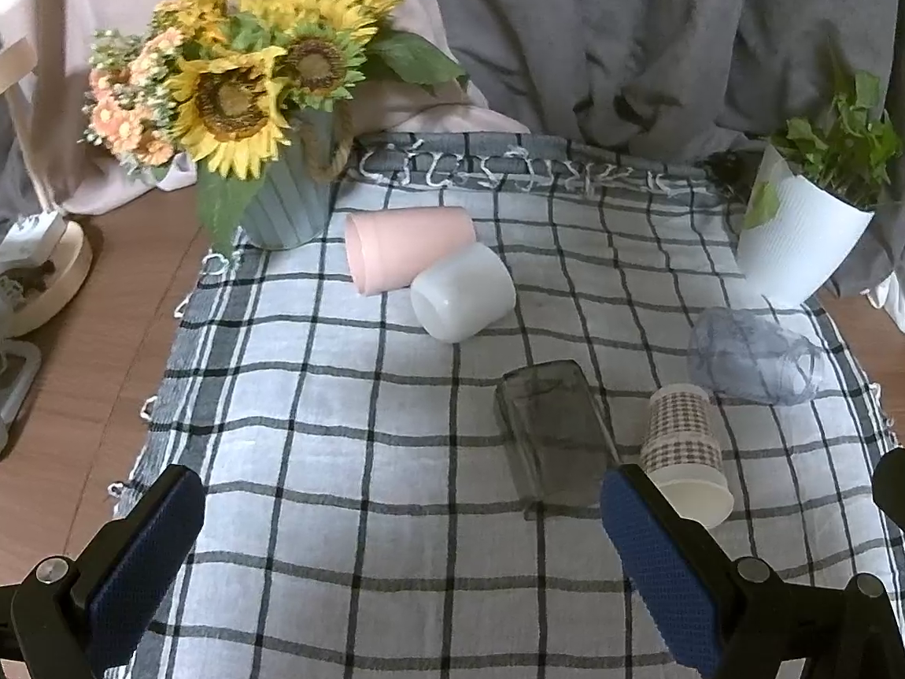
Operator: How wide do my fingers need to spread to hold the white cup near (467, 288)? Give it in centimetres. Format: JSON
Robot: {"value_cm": 8.2}
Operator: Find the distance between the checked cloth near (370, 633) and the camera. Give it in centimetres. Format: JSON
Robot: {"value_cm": 25.9}
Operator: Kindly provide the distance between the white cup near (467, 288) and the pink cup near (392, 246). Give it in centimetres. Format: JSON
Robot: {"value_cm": 7.4}
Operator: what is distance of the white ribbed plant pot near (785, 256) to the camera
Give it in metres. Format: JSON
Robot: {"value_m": 0.381}
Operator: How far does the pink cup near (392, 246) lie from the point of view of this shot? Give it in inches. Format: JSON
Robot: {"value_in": 15.6}
